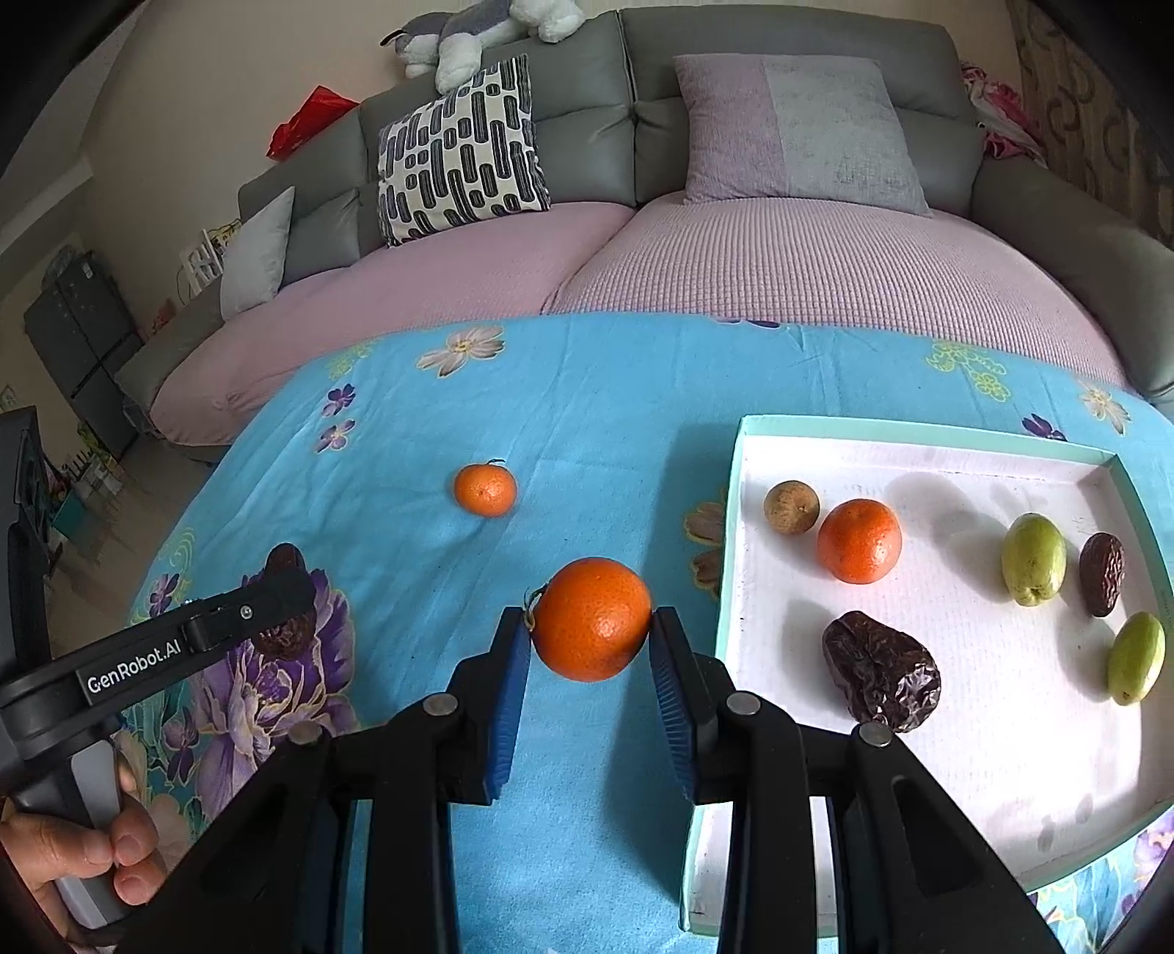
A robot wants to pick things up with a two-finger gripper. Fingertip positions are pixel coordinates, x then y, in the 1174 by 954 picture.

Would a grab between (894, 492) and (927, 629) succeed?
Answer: No

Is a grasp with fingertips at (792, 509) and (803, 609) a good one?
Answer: No

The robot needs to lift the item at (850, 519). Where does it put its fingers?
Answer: [[839, 494], [867, 630]]

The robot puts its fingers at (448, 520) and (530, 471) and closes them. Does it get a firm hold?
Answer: Yes

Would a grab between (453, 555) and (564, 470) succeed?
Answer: No

